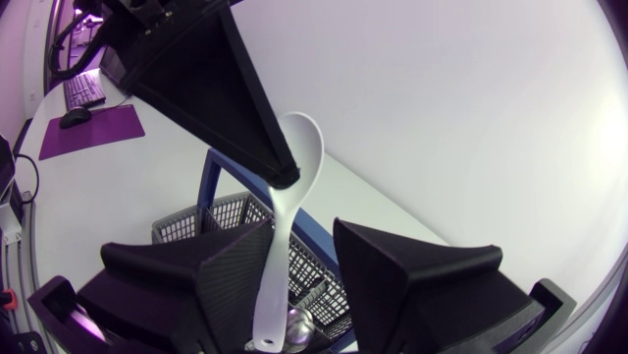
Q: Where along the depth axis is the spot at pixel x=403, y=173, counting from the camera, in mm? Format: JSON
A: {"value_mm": 658}
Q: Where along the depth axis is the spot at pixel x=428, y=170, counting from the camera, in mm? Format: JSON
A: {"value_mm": 606}
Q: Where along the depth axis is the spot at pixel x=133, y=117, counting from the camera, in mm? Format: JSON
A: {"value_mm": 545}
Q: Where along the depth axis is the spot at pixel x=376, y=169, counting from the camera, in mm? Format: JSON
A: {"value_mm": 714}
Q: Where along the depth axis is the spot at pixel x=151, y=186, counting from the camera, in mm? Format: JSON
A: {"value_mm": 379}
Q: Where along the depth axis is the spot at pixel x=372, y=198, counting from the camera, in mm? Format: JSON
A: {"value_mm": 653}
